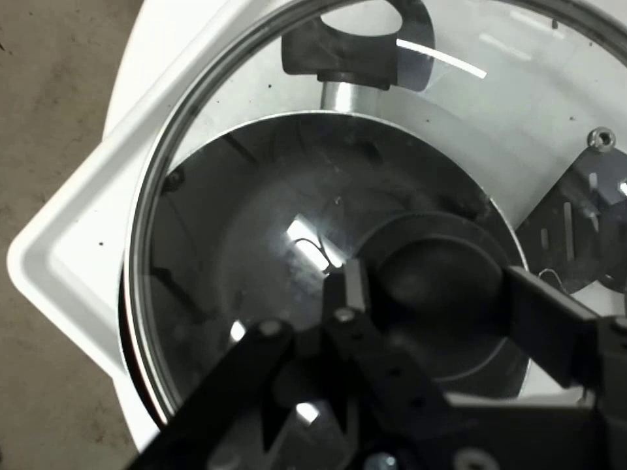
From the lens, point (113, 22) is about 108.1 centimeters away.
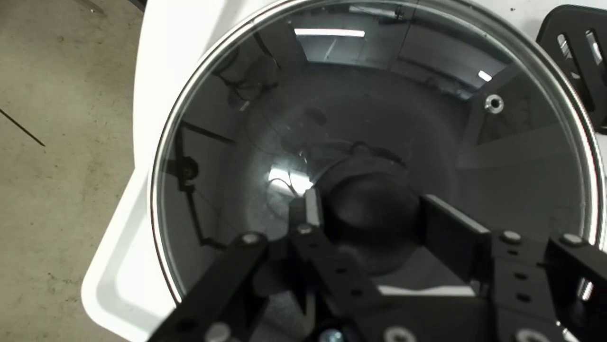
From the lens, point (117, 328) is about 30.3 centimeters away.
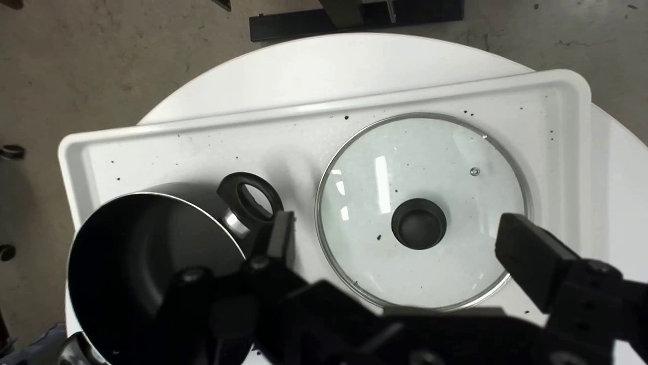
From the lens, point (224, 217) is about 39.9 centimeters away.
